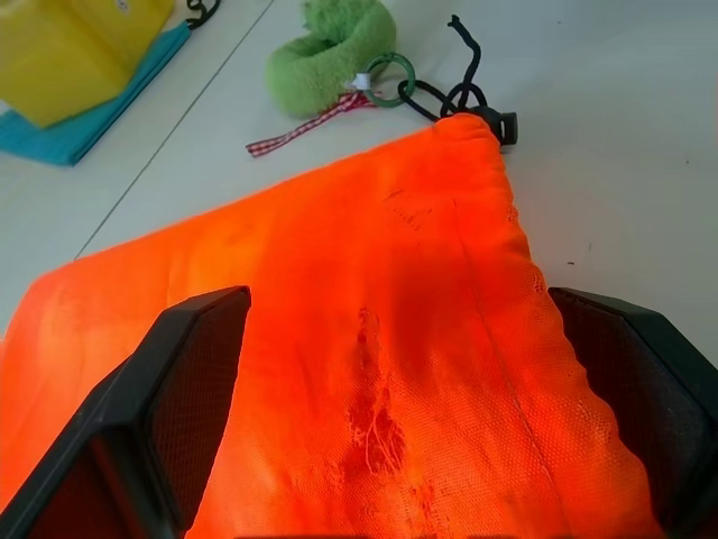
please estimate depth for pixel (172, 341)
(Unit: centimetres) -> 7.0
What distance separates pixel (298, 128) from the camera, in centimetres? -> 20.7
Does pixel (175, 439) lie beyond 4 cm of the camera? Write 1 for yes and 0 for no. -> 1
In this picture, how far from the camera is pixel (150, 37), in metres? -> 0.369
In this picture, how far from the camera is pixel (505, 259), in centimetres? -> 10.3
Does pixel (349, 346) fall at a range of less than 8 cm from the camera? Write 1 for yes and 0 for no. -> 0
